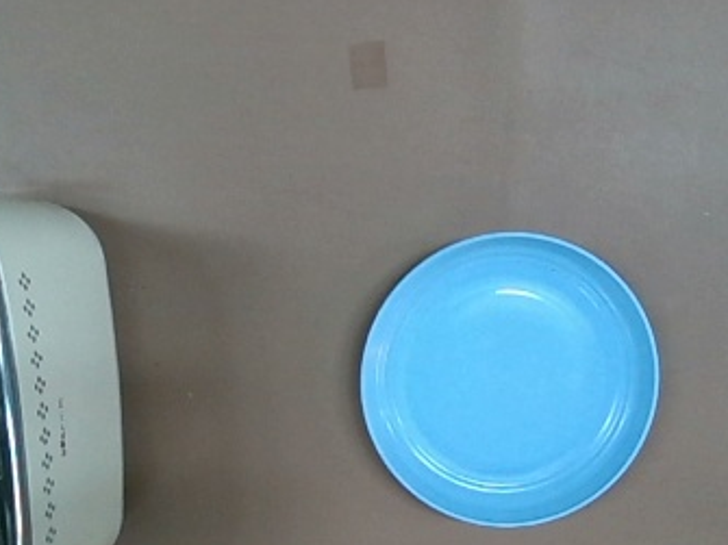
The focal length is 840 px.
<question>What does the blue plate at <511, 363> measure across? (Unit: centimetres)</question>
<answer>Somewhere near 19.8 centimetres.</answer>
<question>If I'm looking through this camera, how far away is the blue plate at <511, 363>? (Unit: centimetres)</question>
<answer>Around 57.2 centimetres.</answer>
